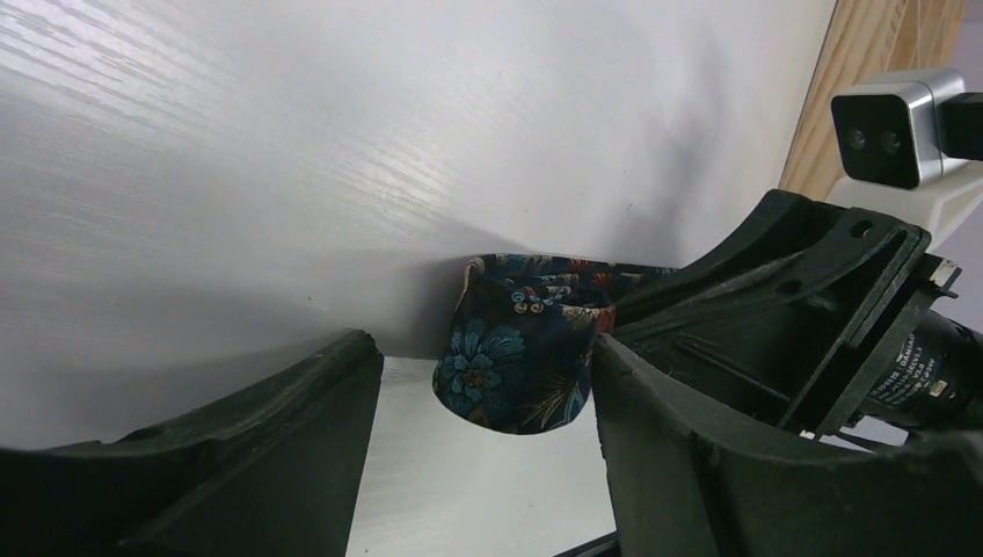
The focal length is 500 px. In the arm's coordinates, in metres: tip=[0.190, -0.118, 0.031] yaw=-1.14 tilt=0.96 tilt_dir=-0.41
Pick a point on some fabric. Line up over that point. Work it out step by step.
Fabric: at (533, 312)
Spot straight below the gripper: (482, 340)
Gap right in the image ≈ 0.007 m
Gap up in the image ≈ 0.011 m
Image right, in the arm's axes = (cos(yaw), sin(yaw)) = (cos(-1.14), sin(-1.14)) = (0.418, -0.909)
Image up, in the arm's axes = (-sin(yaw), cos(yaw)) = (0.909, 0.418)
Move = gap right * image right + gap up * image up = 0.007 * (0.418, -0.909) + 0.011 * (0.909, 0.418) = (0.013, -0.002) m
Target = tip + move = (0.190, -0.118) + (0.013, -0.002) = (0.203, -0.120) m
Length of the move = sqrt(0.013^2 + (-0.002)^2) = 0.013 m
Lined up before moving (within 0.02 m)? 0.013 < 0.02, so yes
